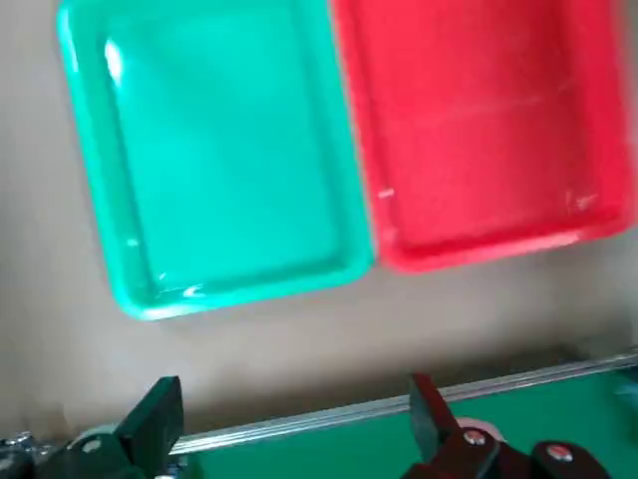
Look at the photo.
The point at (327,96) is 21mm above the work surface.
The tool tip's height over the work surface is 253mm.
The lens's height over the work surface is 406mm.
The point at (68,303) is 0mm above the work surface.
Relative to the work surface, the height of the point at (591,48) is 20mm.
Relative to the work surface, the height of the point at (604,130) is 19mm.
